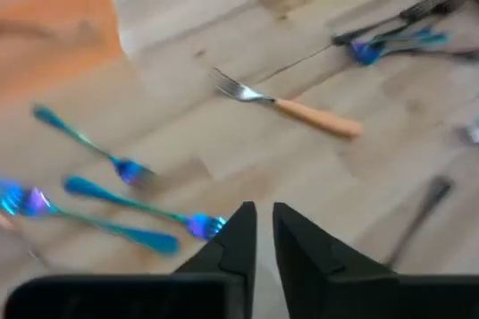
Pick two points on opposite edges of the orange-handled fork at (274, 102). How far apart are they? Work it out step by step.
Physical size: about 19.6 cm
Endpoints: (215, 80), (360, 134)
Size in pixels = sqrt((360 - 215)^2 + (134 - 80)^2) = 155 px
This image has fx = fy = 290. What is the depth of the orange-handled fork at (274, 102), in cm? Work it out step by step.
Depth = focal length * physical size / size in pixels = 290 * 19.6 / 155 = 36.7 cm
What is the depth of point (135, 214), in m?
0.30
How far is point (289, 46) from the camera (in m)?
0.42
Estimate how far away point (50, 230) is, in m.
0.29
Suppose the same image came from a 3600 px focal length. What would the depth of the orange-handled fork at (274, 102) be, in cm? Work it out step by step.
Depth = focal length * physical size / size in pixels = 3600 * 19.6 / 155 = 455.2 cm
